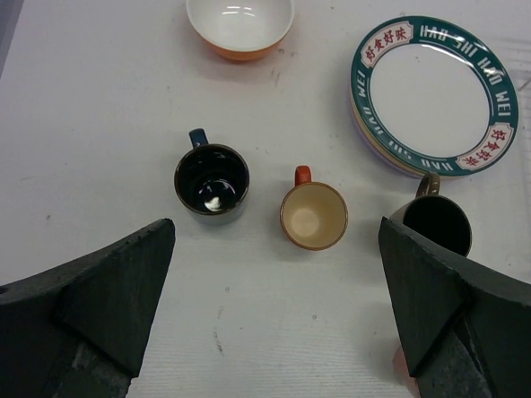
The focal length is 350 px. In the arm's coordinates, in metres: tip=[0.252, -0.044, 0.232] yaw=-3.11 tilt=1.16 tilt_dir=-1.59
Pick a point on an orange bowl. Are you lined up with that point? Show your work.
Orange bowl: pixel (239, 8)
Spot straight below the gripper: (254, 277)
Error right in the image ≈ -0.029 m
Error up in the image ≈ 0.302 m
Image right, in the arm's axes = (cos(yaw), sin(yaw)) = (cos(-3.11), sin(-3.11)) = (-1.000, -0.032)
Image up, in the arm's axes = (-sin(yaw), cos(yaw)) = (0.032, -1.000)
Move = error right * image right + error up * image up = -0.029 * (-1.000, -0.032) + 0.302 * (0.032, -1.000) = (0.039, -0.301) m
Target = tip + move = (0.252, -0.044) + (0.039, -0.301) = (0.291, -0.345) m
Length of the move = sqrt(0.039^2 + (-0.301)^2) = 0.304 m
Lined up (within 0.02 m)? 0.304 >= 0.02, so no
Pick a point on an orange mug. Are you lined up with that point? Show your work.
Orange mug: pixel (315, 215)
Spot straight below the gripper: (254, 277)
Error right in the image ≈ 0.060 m
Error up in the image ≈ 0.062 m
Image right, in the arm's axes = (cos(yaw), sin(yaw)) = (cos(-3.11), sin(-3.11)) = (-1.000, -0.032)
Image up, in the arm's axes = (-sin(yaw), cos(yaw)) = (0.032, -1.000)
Move = error right * image right + error up * image up = 0.060 * (-1.000, -0.032) + 0.062 * (0.032, -1.000) = (-0.058, -0.064) m
Target = tip + move = (0.252, -0.044) + (-0.058, -0.064) = (0.194, -0.108) m
Length of the move = sqrt((-0.058)^2 + (-0.064)^2) = 0.086 m
Lined up (within 0.02 m)? 0.086 >= 0.02, so no
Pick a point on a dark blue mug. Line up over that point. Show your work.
Dark blue mug: pixel (212, 178)
Spot straight below the gripper: (254, 277)
Error right in the image ≈ -0.048 m
Error up in the image ≈ 0.097 m
Image right, in the arm's axes = (cos(yaw), sin(yaw)) = (cos(-3.11), sin(-3.11)) = (-1.000, -0.032)
Image up, in the arm's axes = (-sin(yaw), cos(yaw)) = (0.032, -1.000)
Move = error right * image right + error up * image up = -0.048 * (-1.000, -0.032) + 0.097 * (0.032, -1.000) = (0.051, -0.095) m
Target = tip + move = (0.252, -0.044) + (0.051, -0.095) = (0.303, -0.139) m
Length of the move = sqrt(0.051^2 + (-0.095)^2) = 0.108 m
Already lined up (within 0.02 m)? 0.108 >= 0.02, so no
